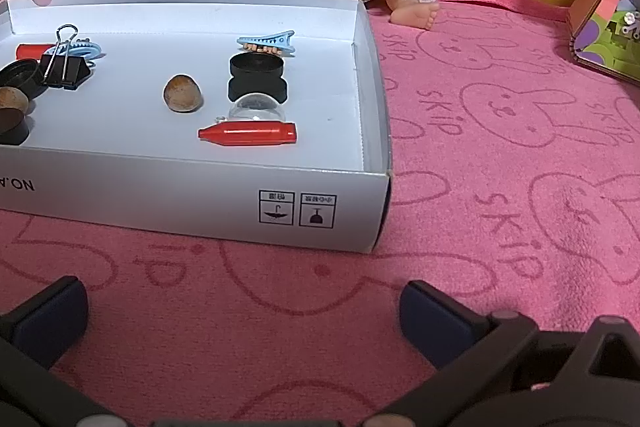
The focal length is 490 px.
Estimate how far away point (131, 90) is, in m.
0.29
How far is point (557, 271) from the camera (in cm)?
16.6
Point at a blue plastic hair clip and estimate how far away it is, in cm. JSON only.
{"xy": [277, 43], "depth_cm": 31.6}
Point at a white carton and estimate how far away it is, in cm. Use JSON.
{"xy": [104, 154], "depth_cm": 16.9}
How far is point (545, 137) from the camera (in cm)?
25.0
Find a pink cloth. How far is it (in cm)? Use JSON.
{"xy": [544, 192], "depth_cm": 20.8}
